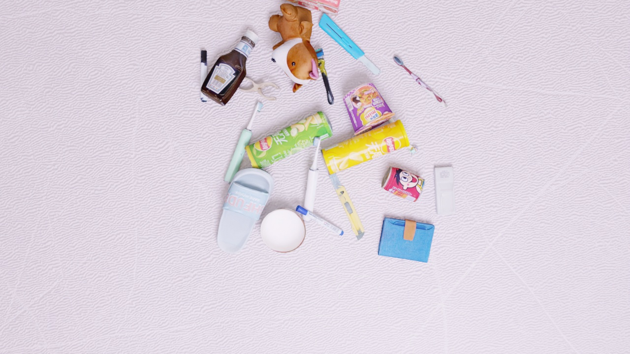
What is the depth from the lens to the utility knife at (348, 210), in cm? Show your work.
Edge pixels: (333, 173), (361, 237)
True size parallel to the image plane ≈ 18.0 cm
Size in pixels = √((361 - 333)² + (237 - 173)²) = 70 px
Focal length ≈ 450 px
Depth = focal length · true size / size in pixels = 450 · 18.0 / 70 = 115.7 cm
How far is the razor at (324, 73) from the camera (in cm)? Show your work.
Edge pixels: (318, 48), (330, 105)
True size parallel to the image plane ≈ 14.7 cm
Size in pixels = √((330 - 318)² + (105 - 48)²) = 58 px
Depth = focal length · true size / size in pixels = 450 · 14.7 / 58 = 114.1 cm
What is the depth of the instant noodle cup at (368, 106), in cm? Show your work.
Edge pixels: (354, 133), (394, 113)
True size parallel to the image plane ≈ 11.0 cm
Size in pixels = √((394 - 354)² + (133 - 113)²) = 45 px
Depth = focal length · true size / size in pixels = 450 · 11.0 / 45 = 110.0 cm
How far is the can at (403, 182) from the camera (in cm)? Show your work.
Edge pixels: (386, 176), (421, 191)
True size parallel to the image plane ≈ 9.8 cm
Size in pixels = √((421 - 386)² + (191 - 176)²) = 38 px
Depth = focal length · true size / size in pixels = 450 · 9.8 / 38 = 116.1 cm
